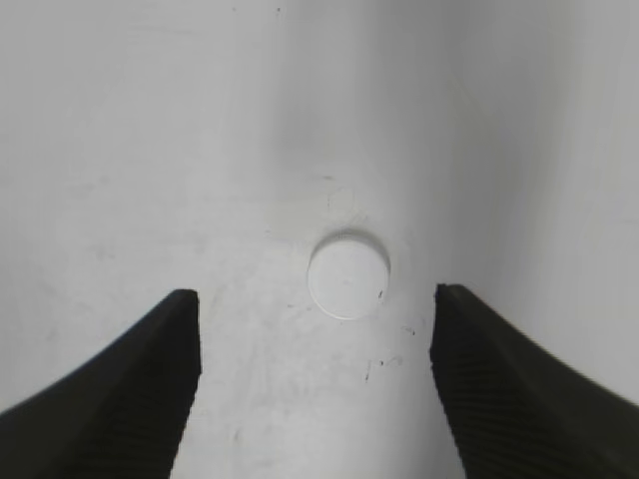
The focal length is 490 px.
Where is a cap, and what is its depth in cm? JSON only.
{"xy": [348, 276], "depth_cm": 22.4}
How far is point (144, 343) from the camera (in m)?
0.09
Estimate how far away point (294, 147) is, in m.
0.22
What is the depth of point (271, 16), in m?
0.21
